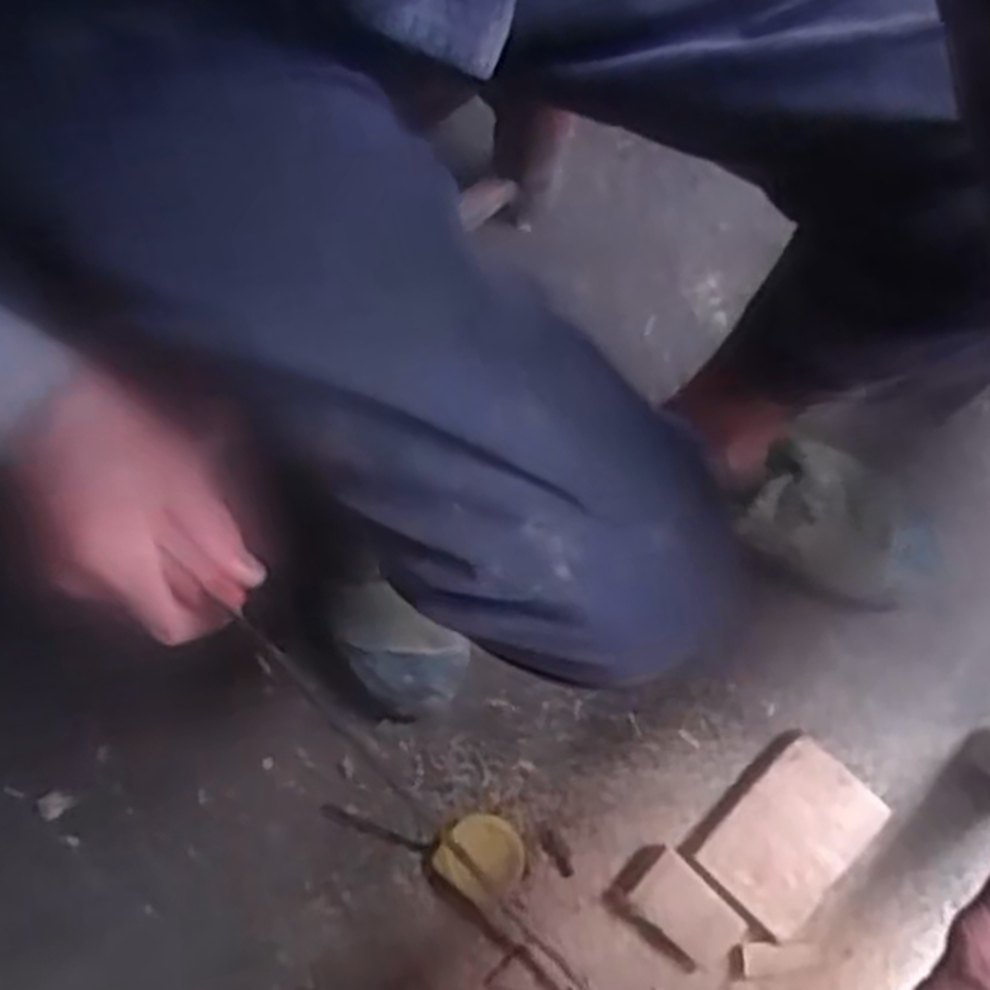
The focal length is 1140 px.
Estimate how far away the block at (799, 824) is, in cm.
81.0
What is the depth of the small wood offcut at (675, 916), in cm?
79.2
